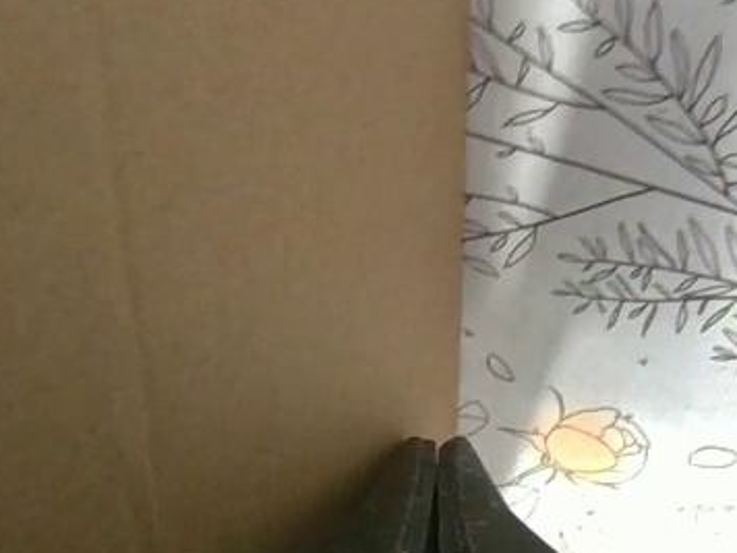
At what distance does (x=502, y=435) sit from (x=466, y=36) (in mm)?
72

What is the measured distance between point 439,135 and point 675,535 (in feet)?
0.27

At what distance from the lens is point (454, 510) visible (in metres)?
0.10

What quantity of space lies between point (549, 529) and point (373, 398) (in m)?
0.06

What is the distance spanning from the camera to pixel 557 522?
0.17 m

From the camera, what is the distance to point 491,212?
0.485 feet

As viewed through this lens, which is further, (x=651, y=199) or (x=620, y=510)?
(x=620, y=510)

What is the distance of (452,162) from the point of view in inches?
5.66

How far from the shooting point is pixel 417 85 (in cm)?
13.1

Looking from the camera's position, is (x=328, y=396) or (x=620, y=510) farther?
(x=620, y=510)

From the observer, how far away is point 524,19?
132mm

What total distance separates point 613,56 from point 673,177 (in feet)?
0.06

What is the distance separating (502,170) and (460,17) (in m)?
0.02

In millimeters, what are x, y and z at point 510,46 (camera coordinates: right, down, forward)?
(21, -34, 135)

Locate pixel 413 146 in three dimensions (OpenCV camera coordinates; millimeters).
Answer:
(7, -19, 134)

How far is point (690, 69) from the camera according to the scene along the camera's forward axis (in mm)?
123

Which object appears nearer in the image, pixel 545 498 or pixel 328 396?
pixel 328 396

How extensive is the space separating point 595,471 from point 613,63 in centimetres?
7.2

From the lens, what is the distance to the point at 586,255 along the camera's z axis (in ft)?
0.47

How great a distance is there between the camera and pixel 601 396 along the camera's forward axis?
0.15 meters

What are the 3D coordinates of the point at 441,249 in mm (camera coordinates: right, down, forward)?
(12, -4, 148)
